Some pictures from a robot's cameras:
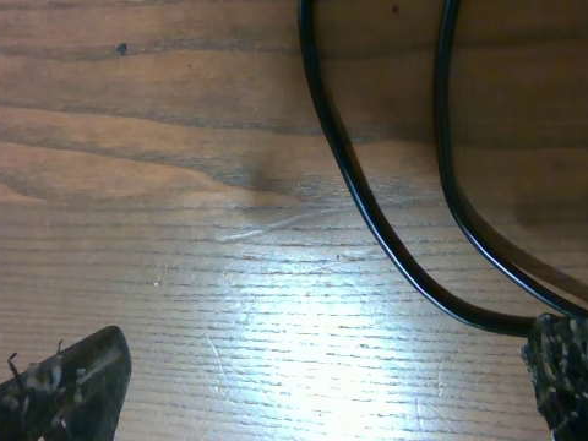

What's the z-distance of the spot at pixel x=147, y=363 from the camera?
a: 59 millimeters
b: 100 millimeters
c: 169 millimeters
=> c
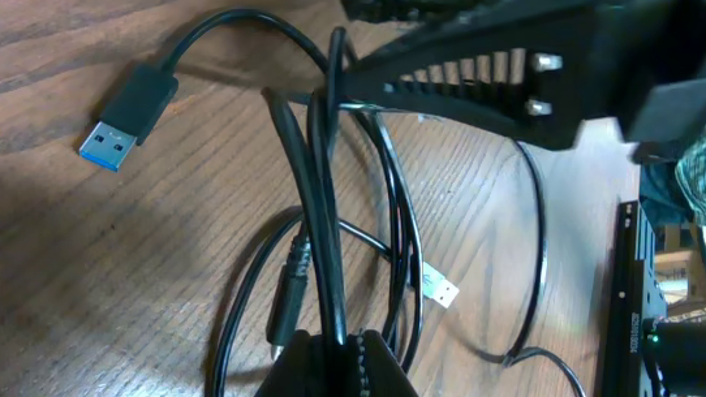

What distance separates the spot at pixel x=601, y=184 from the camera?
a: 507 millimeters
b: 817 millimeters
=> a
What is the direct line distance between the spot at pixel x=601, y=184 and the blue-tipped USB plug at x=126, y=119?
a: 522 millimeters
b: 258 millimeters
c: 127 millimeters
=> a
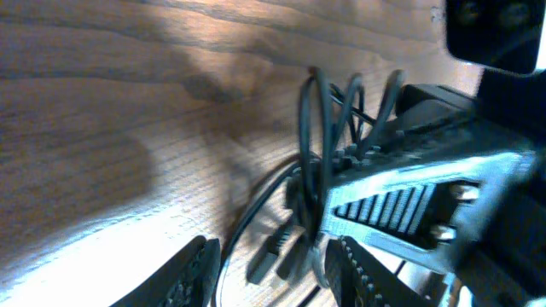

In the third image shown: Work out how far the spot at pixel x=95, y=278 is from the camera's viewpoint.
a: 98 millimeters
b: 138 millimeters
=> a
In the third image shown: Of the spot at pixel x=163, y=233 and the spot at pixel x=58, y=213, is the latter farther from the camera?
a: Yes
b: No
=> b
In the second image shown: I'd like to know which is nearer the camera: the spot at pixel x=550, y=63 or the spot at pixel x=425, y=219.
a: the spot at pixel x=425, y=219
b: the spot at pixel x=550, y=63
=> b
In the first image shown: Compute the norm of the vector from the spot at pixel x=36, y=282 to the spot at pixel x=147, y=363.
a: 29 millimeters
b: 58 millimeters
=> b
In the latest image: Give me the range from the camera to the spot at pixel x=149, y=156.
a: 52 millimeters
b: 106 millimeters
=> b
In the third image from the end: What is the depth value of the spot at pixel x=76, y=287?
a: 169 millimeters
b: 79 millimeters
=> a
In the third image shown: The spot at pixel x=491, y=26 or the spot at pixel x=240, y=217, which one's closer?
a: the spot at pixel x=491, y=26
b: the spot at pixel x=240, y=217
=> a
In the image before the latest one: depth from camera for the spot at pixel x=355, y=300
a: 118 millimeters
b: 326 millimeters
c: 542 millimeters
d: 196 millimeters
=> d
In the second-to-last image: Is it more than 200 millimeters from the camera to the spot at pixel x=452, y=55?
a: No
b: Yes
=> a
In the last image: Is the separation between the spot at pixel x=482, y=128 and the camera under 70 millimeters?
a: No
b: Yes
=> a
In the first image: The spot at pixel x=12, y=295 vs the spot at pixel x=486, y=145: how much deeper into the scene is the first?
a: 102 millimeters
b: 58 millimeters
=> b
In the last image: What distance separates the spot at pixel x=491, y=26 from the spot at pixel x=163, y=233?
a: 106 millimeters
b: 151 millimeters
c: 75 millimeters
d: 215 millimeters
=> b
